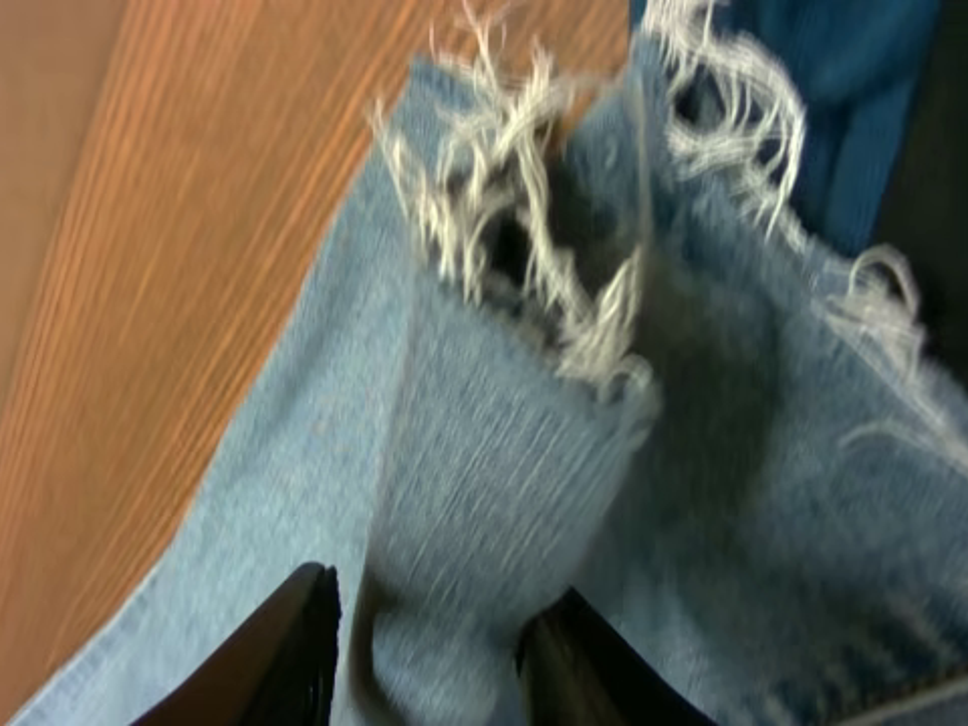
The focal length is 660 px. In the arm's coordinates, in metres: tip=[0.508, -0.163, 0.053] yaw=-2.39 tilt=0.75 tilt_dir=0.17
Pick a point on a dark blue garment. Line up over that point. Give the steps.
Dark blue garment: pixel (848, 43)
Going straight down, the gripper lands at: (596, 510)
Offset right in the image ≈ 0.047 m
Offset up in the image ≈ 0.082 m
Image right, in the arm's axes = (cos(yaw), sin(yaw)) = (cos(-2.39), sin(-2.39)) = (-0.731, -0.683)
Image up, in the arm's axes = (-sin(yaw), cos(yaw)) = (0.683, -0.731)
Move = offset right × image right + offset up × image up = 0.047 × (-0.731, -0.683) + 0.082 × (0.683, -0.731) = (0.022, -0.092) m
Target = tip + move = (0.508, -0.163) + (0.022, -0.092) = (0.530, -0.255) m
Distance to move = √(0.022² + (-0.092)²) = 0.095 m
Lined up to begin with (within 0.02 m)? 0.095 ≥ 0.02, so no
